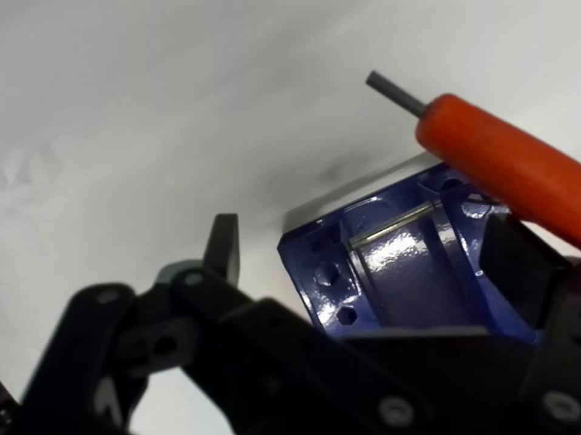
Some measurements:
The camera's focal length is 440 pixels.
How far into the scene is the spot seen at (548,187), counting from the camera? A rough figure will do. Answer in a sentence. The depth of the spot seen at (548,187) is 12 cm.
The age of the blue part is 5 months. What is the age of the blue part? 5 months
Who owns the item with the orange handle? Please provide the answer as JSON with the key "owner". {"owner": "cannot be determined from the photo"}
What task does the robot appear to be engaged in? Manipulating a tool near a fixture
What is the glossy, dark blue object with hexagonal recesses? A molded holder or fixture
What depth does the camera see the point at (34,286) at? A rough figure will do. Answer in a sentence. The point at (34,286) appears at a camera distance of 30 cm.
